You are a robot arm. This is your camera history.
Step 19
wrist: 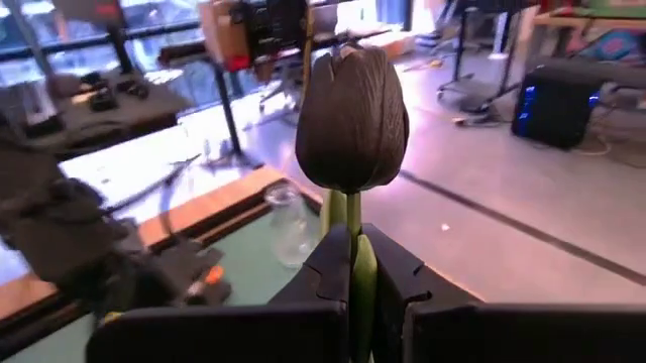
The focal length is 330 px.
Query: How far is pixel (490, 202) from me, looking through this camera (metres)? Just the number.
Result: 2.01
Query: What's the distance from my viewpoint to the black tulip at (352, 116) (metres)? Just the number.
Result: 0.09
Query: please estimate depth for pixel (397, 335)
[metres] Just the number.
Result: 0.07
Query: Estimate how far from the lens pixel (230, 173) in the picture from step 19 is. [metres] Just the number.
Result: 2.34
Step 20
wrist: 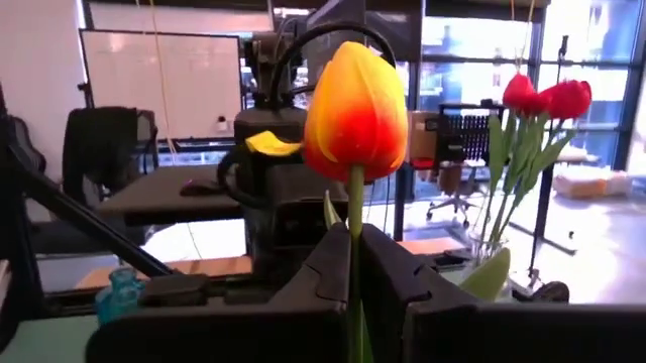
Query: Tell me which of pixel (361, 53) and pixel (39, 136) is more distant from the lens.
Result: pixel (39, 136)
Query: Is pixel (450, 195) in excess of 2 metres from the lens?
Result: yes
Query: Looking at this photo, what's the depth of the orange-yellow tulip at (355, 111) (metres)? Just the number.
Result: 0.10
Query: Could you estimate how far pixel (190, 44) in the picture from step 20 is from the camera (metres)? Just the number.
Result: 2.71
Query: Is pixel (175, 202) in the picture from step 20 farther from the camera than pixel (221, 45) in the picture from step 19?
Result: no
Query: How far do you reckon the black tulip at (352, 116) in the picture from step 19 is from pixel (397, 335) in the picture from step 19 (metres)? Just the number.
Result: 0.05
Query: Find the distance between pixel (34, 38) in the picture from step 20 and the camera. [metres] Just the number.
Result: 2.46
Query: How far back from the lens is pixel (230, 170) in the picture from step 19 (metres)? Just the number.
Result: 2.38
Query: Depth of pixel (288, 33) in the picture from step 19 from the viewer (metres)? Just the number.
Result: 2.13
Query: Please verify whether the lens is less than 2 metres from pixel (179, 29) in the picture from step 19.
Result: no
